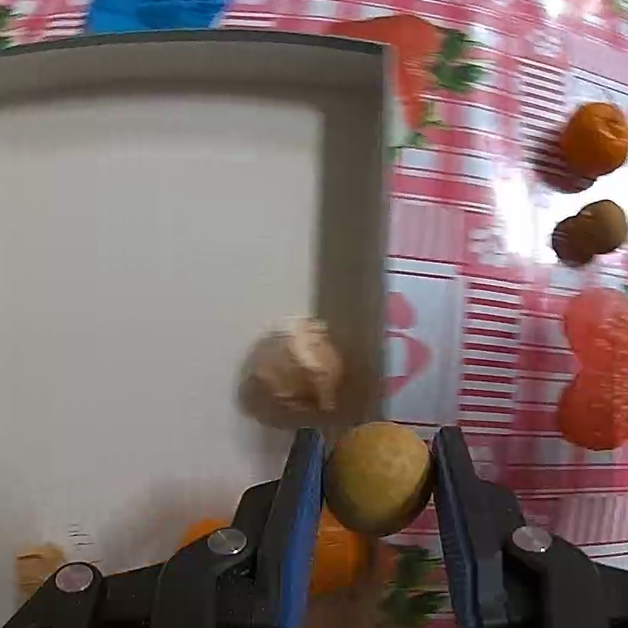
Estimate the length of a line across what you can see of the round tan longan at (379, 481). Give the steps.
True size ≈ 2.5 cm
Opposite edges: (379, 421), (379, 537)
Size in the image = 537 - 421 = 116 px
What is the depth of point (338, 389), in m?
0.19
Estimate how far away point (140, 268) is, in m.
0.19
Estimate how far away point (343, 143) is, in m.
0.21
